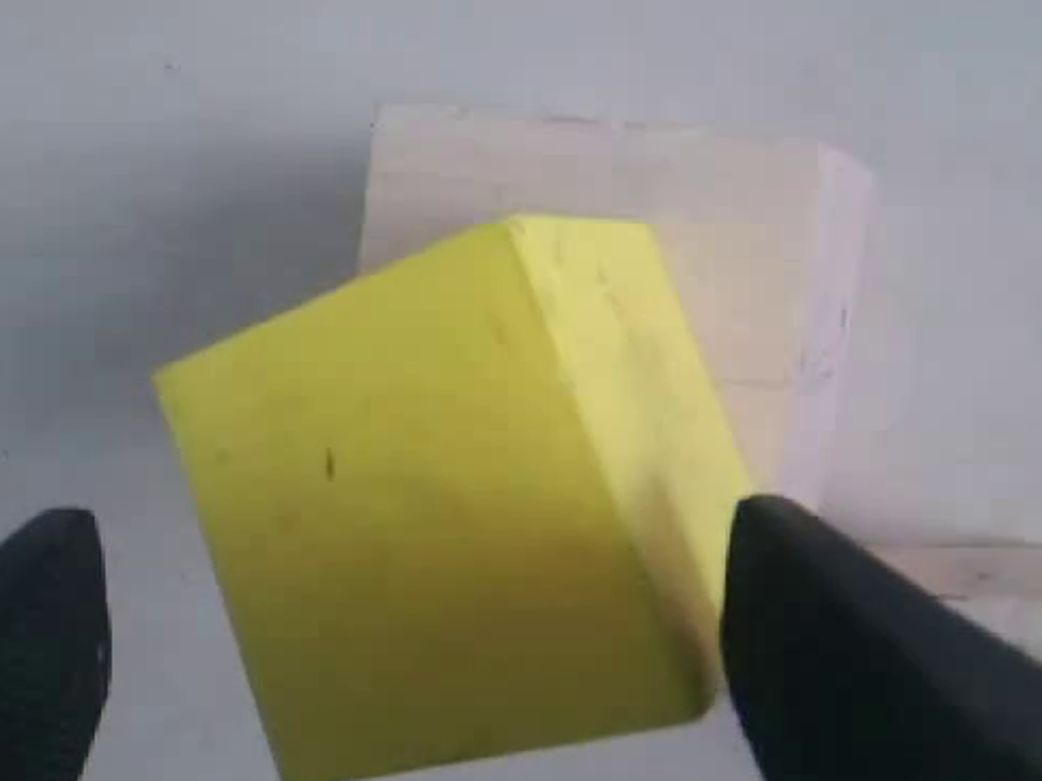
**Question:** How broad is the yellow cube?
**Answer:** The real width of the yellow cube is roughly 7.8 cm.

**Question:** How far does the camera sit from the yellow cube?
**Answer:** Seen from the camera, the yellow cube lies at a depth of 12.6 cm.

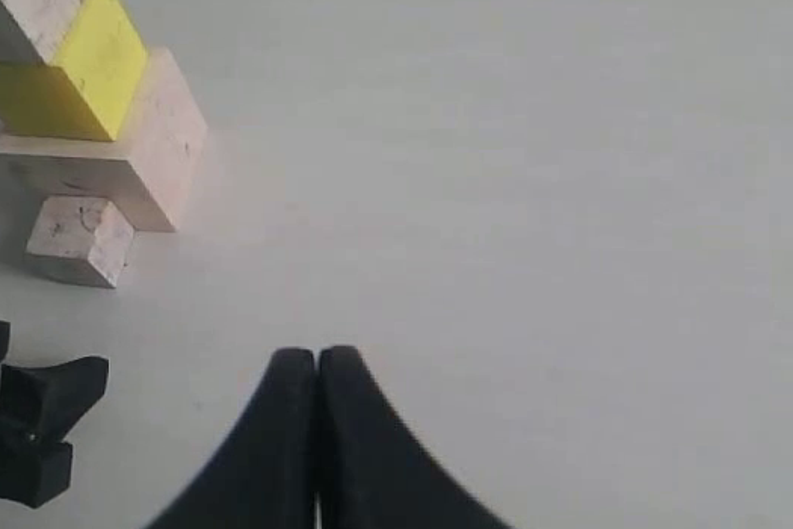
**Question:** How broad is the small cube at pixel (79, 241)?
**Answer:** The real width of the small cube at pixel (79, 241) is roughly 5.3 cm.

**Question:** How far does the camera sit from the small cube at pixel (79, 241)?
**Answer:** Seen from the camera, the small cube at pixel (79, 241) lies at a depth of 41.6 cm.

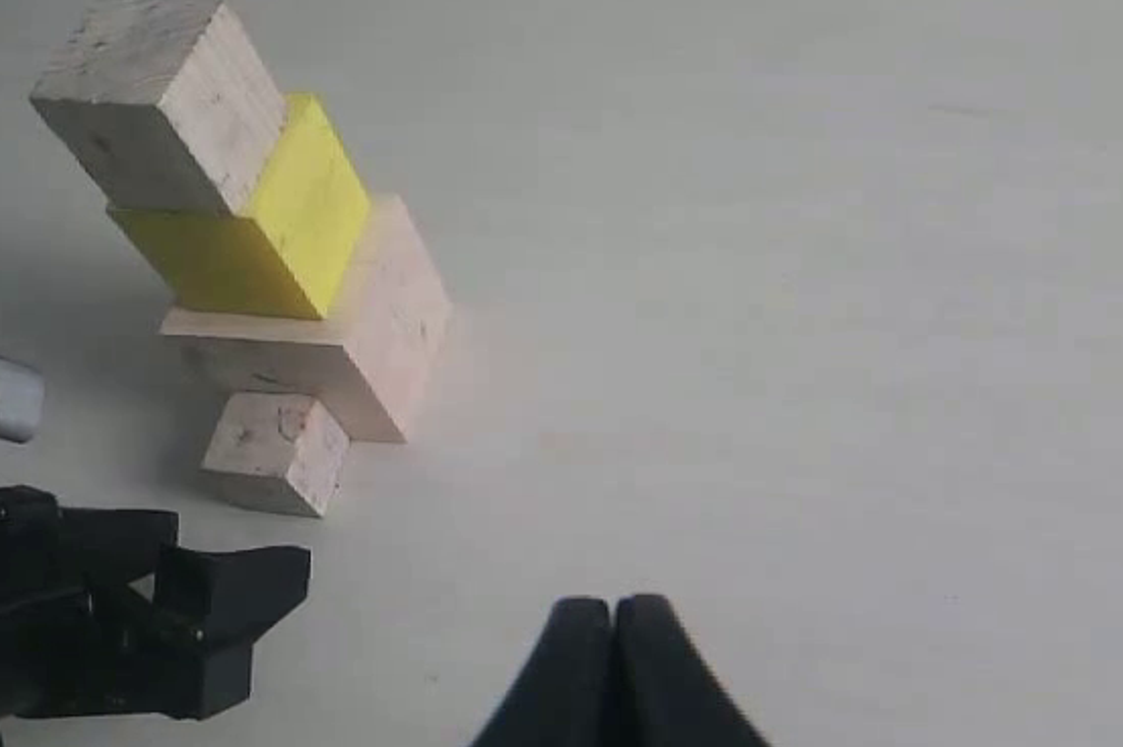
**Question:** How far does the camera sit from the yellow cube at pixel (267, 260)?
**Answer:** Seen from the camera, the yellow cube at pixel (267, 260) lies at a depth of 35.9 cm.

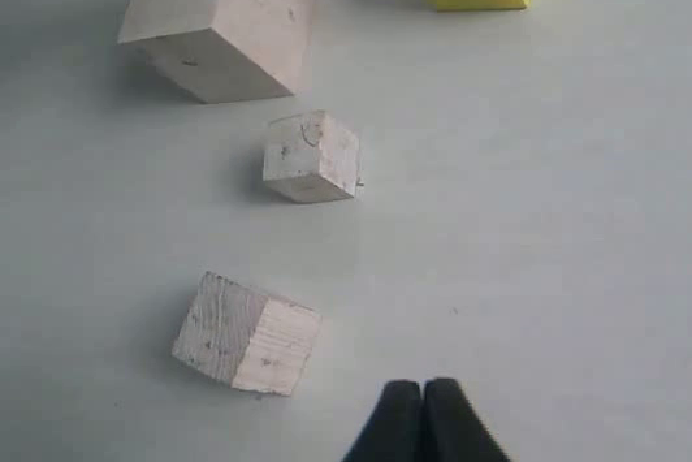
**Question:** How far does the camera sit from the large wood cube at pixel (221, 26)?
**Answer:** Seen from the camera, the large wood cube at pixel (221, 26) lies at a depth of 36.1 cm.

